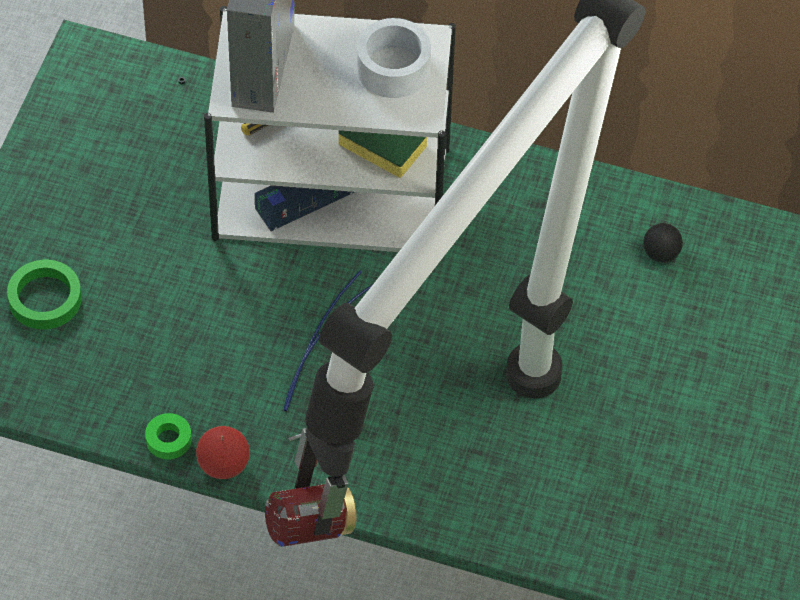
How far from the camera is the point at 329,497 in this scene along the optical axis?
12.075 feet

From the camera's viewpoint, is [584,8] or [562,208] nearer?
[584,8]

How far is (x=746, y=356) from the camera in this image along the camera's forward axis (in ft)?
13.938

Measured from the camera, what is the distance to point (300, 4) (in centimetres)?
488.5

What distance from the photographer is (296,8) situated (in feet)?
16.066

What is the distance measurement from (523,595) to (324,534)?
4.362 ft

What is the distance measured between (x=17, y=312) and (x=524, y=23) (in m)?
1.002

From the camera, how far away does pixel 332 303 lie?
4.282 metres

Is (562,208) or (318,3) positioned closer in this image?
(562,208)

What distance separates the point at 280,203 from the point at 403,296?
78.8 centimetres

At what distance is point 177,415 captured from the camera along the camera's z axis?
13.638ft

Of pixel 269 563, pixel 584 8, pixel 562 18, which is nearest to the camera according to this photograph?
pixel 584 8

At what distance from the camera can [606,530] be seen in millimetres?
4089

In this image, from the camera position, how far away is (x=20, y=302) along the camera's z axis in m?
4.250

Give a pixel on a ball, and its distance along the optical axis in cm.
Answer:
(663, 242), 429.1 cm

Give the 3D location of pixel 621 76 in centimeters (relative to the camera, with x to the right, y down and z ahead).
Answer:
(35.2, -35.6, 477.7)

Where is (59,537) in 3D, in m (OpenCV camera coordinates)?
(-0.576, 0.402, 5.081)

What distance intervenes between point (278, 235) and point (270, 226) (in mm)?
19
